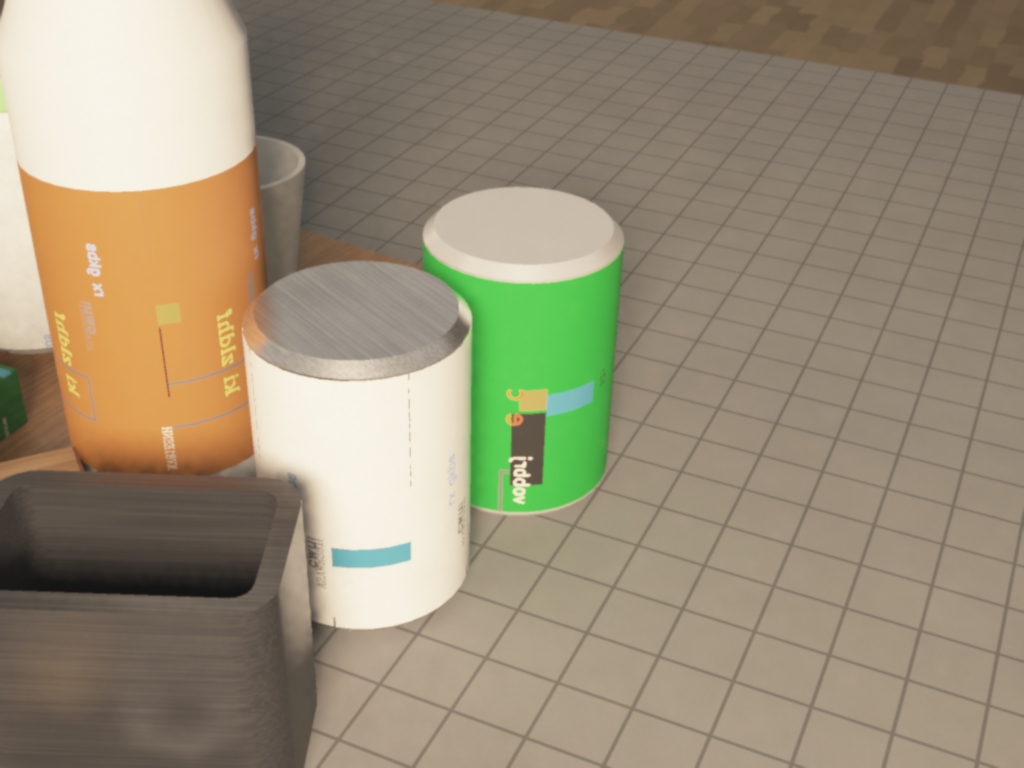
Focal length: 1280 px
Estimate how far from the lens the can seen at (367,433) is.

15.6 inches.

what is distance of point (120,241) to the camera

15.7 inches.

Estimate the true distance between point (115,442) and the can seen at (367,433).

4.0 inches.

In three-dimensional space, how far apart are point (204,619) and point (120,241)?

5.1 inches.

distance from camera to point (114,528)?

15.2 inches.

